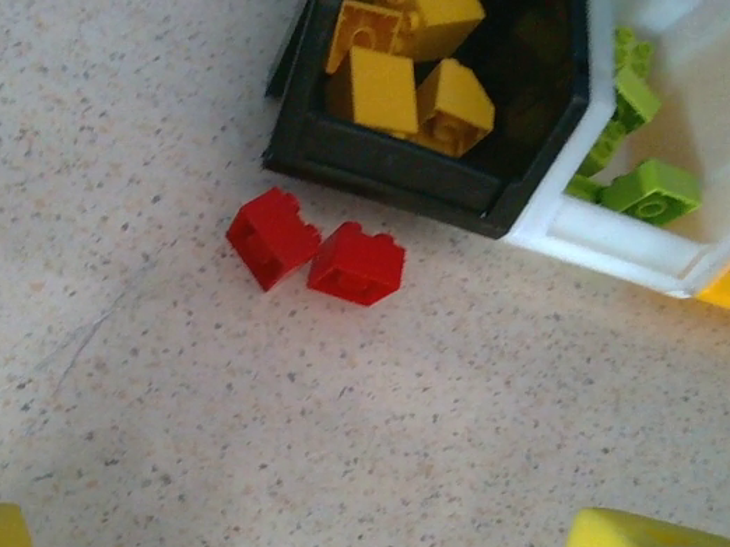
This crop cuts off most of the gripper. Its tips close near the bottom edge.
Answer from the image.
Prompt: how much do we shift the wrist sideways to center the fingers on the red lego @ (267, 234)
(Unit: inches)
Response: left by 0.5 in

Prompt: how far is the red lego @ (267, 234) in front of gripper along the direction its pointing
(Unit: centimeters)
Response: 14.2 cm

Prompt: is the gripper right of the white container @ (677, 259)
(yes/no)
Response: no

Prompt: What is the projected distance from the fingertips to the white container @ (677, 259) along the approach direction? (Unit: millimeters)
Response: 198 mm

